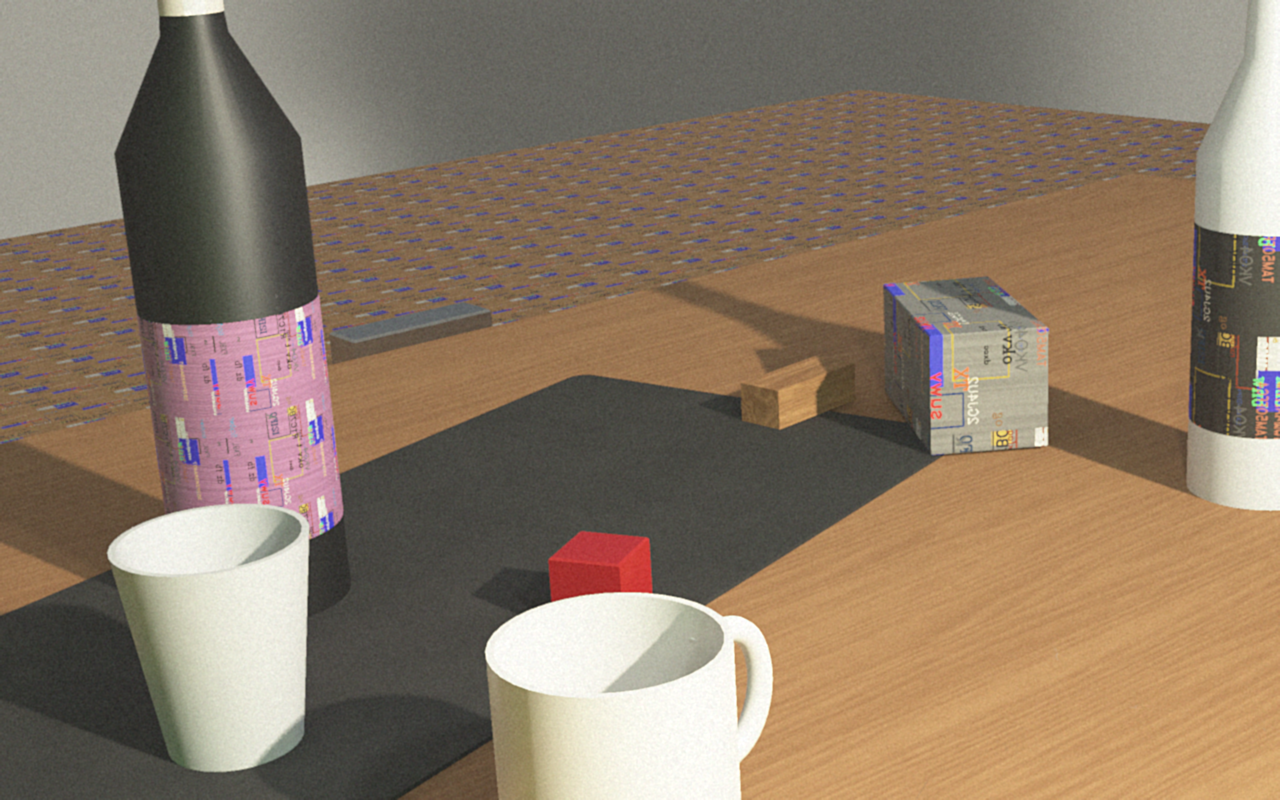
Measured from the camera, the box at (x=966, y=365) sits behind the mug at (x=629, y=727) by 461 mm.
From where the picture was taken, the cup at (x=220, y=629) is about 737 mm away.
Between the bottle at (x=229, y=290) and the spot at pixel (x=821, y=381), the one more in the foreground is the bottle at (x=229, y=290).
